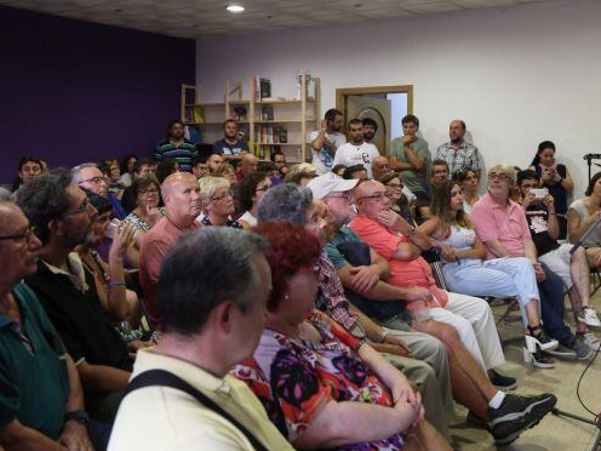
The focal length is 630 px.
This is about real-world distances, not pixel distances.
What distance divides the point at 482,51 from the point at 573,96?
4.11 feet

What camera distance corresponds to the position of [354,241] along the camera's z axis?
10.5ft

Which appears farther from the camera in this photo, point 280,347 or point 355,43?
point 355,43

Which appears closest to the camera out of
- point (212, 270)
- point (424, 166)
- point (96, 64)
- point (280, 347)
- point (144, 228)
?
point (212, 270)

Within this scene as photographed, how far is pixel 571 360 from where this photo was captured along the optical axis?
4052 mm

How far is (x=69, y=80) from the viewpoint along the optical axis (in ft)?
29.1

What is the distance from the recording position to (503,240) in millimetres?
4394

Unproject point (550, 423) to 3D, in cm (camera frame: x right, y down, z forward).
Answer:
(127, 100, 311)

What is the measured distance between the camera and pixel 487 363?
11.1 feet

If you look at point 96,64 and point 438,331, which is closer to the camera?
point 438,331

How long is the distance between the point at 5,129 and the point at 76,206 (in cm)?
669

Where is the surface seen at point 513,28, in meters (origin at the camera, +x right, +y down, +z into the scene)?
(2.53, -2.35, 7.37)

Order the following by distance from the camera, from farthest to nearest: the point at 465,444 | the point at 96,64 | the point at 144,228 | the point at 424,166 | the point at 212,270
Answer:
the point at 96,64 → the point at 424,166 → the point at 144,228 → the point at 465,444 → the point at 212,270

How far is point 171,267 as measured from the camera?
1.20 m

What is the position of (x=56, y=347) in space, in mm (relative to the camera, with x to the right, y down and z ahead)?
(-702, 352, 1894)

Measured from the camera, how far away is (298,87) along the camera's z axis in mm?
9219

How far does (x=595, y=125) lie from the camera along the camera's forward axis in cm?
688

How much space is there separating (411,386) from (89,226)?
49.4 inches

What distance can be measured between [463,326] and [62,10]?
23.5 feet

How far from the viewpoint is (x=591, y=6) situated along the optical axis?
6818 mm

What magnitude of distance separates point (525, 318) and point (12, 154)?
22.3ft

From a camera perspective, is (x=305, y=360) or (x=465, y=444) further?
(x=465, y=444)

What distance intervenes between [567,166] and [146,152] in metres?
6.14
